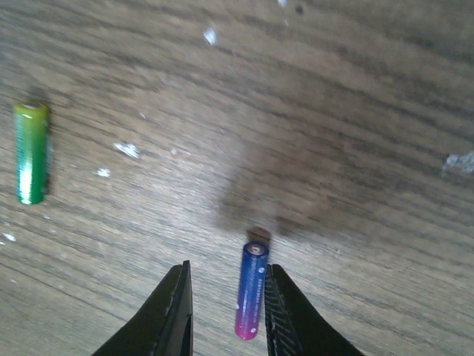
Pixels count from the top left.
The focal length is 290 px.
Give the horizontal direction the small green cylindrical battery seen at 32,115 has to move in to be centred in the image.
right
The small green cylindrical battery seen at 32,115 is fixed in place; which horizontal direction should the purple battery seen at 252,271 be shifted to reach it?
left
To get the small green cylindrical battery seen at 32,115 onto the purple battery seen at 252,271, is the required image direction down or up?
down
